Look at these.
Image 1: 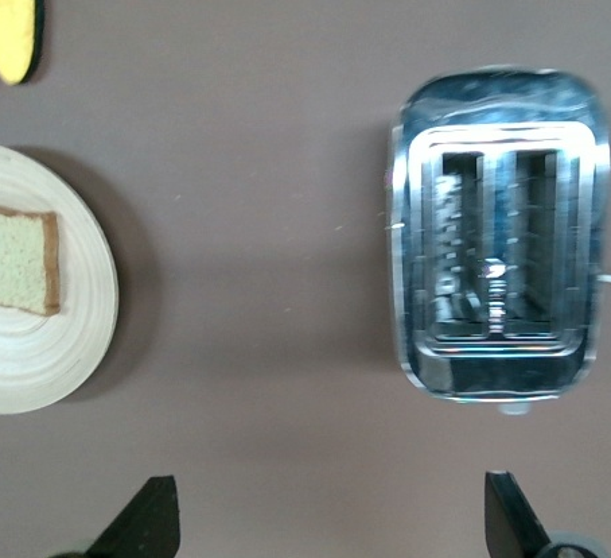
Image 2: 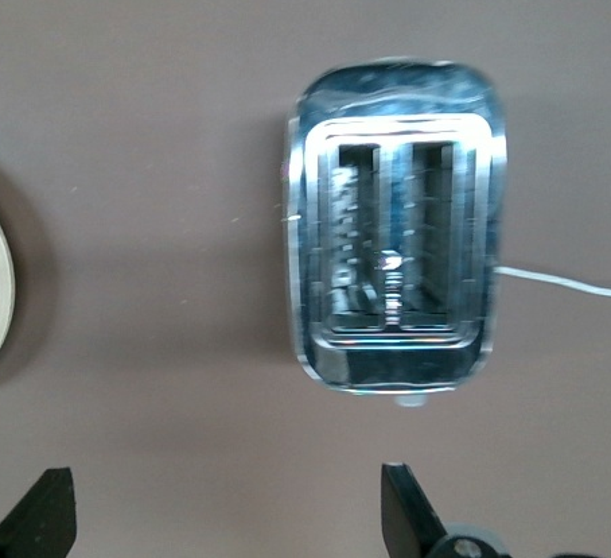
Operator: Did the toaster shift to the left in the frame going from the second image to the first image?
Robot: No.
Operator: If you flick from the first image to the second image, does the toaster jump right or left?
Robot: Left.
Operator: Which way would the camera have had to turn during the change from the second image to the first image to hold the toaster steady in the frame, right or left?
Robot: Right.
